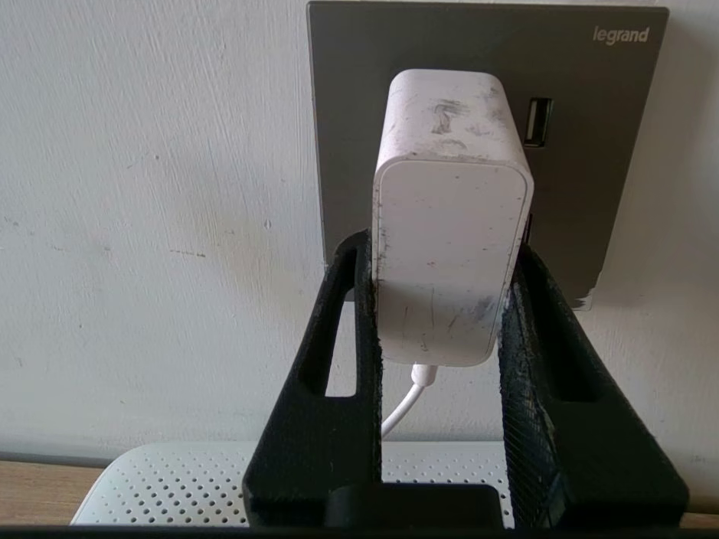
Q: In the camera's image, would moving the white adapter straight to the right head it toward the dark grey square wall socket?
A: yes
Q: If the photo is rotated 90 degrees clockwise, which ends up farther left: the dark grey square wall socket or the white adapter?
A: the white adapter
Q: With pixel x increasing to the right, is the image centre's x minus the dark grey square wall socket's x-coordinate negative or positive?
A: negative
